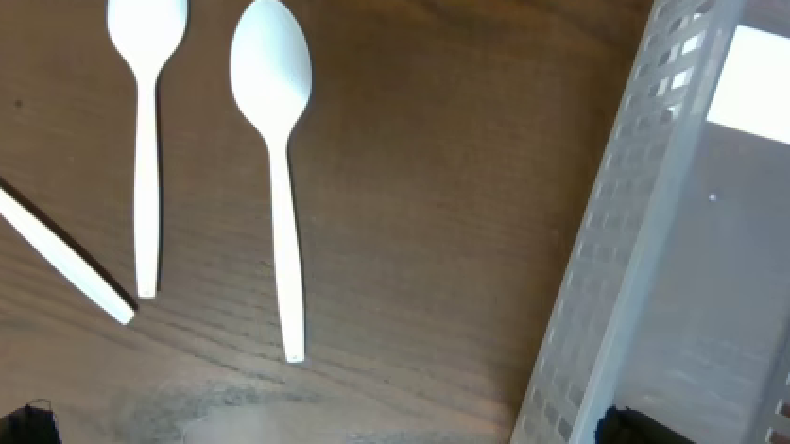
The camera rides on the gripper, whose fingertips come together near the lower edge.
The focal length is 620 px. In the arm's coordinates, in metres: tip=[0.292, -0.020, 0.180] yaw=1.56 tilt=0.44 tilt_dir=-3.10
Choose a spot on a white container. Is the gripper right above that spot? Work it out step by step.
White container: pixel (734, 325)
Spot straight below the gripper: (327, 291)
Error right in the image: about 0.187 m
Error up in the image: about -0.012 m
Image right, in the arm's axes = (cos(yaw), sin(yaw)) = (cos(1.56), sin(1.56)) = (0.011, 1.000)
Image up, in the arm's axes = (-sin(yaw), cos(yaw)) = (-1.000, 0.011)
Move = error right * image right + error up * image up = 0.187 * (0.011, 1.000) + (-0.012) * (-1.000, 0.011) = (0.014, 0.187) m
Target = tip + move = (0.292, -0.020) + (0.014, 0.187) = (0.306, 0.167) m
Distance to move = sqrt(0.014^2 + 0.187^2) = 0.188 m
Lined up (within 0.02 m)? 0.188 >= 0.02, so no
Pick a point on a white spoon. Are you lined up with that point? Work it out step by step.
White spoon: pixel (150, 4)
Spot straight below the gripper: (327, 291)
Error right in the image: about -0.083 m
Error up in the image: about 0.131 m
Image right, in the arm's axes = (cos(yaw), sin(yaw)) = (cos(1.56), sin(1.56)) = (0.011, 1.000)
Image up, in the arm's axes = (-sin(yaw), cos(yaw)) = (-1.000, 0.011)
Move = error right * image right + error up * image up = -0.083 * (0.011, 1.000) + 0.131 * (-1.000, 0.011) = (-0.132, -0.082) m
Target = tip + move = (0.292, -0.020) + (-0.132, -0.082) = (0.160, -0.102) m
Distance to move = sqrt((-0.132)^2 + (-0.082)^2) = 0.155 m
Lined up (within 0.02 m)? 0.155 >= 0.02, so no
